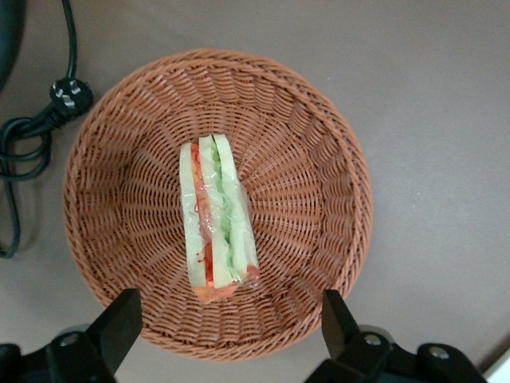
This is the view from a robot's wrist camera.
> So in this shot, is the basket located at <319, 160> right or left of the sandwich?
right
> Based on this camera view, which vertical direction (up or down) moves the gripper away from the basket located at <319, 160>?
down
